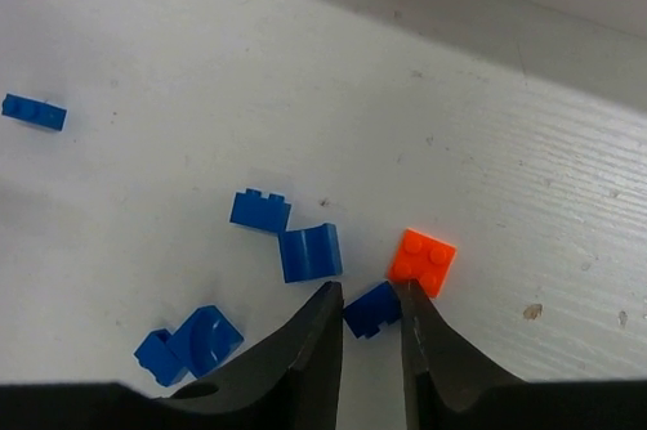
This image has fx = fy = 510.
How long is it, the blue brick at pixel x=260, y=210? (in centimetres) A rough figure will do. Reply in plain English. Measured end to end, the blue brick at pixel x=260, y=210 is approximately 2 centimetres.
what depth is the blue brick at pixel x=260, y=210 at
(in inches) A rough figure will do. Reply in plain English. The camera sees the blue brick at pixel x=260, y=210 at a depth of 6 inches.
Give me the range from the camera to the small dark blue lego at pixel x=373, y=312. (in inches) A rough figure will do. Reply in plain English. From the lens, the small dark blue lego at pixel x=373, y=312 is about 6 inches away.
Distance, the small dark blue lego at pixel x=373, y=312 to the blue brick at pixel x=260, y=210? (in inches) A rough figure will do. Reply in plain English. The small dark blue lego at pixel x=373, y=312 and the blue brick at pixel x=260, y=210 are 2 inches apart.
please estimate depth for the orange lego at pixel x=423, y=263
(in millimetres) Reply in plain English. The orange lego at pixel x=423, y=263 sits 151 millimetres from the camera.
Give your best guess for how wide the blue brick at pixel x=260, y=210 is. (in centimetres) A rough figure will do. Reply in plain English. Edge to edge, the blue brick at pixel x=260, y=210 spans 1 centimetre.
